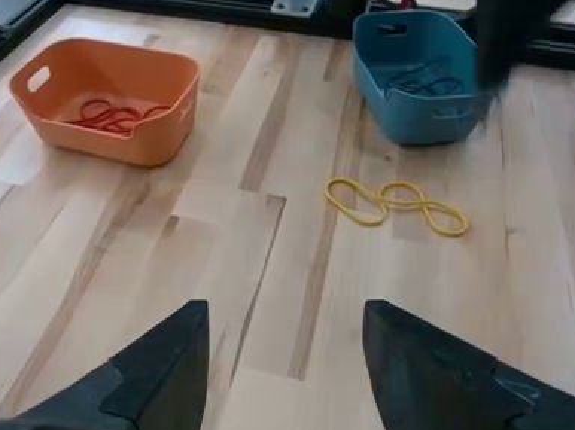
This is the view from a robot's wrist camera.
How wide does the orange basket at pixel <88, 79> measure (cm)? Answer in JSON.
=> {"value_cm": 16.3}
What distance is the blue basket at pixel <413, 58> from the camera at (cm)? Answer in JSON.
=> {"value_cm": 52.4}
